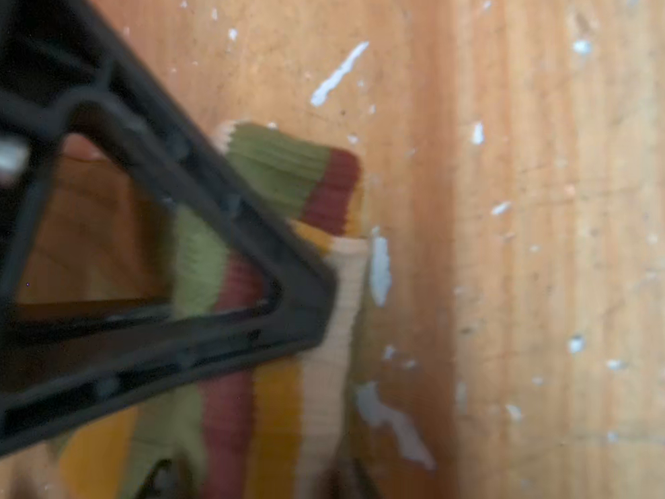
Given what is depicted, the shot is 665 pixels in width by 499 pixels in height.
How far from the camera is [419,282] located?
0.352ft

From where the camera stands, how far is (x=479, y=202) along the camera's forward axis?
10.2cm

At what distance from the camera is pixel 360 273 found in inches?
4.40

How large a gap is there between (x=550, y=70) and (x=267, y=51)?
0.07 metres

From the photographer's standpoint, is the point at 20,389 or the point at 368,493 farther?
the point at 368,493

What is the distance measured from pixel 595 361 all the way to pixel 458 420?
0.090 feet

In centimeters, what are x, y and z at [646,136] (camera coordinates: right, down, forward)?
(5.3, -1.9, 9.0)

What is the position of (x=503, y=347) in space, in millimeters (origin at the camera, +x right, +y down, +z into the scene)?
(33, 18, 100)

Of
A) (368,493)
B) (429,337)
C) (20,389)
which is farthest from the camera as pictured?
(429,337)

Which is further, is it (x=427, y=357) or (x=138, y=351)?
(x=427, y=357)

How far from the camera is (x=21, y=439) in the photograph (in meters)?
0.06

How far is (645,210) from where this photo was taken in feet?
0.29

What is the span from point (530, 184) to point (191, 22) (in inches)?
4.36

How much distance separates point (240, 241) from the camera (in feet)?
0.26

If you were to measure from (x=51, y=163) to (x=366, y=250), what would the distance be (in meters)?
0.07

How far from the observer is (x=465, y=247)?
103 mm

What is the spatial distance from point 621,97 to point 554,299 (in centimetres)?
3.6

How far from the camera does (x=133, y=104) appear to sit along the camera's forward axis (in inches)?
2.45

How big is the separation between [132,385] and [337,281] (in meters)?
0.05

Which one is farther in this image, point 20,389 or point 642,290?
point 642,290

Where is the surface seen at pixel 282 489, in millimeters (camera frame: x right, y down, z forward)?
(-11, 47, 97)

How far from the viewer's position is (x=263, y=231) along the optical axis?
0.278 feet

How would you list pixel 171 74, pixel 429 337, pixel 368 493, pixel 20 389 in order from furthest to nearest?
pixel 171 74 → pixel 429 337 → pixel 368 493 → pixel 20 389
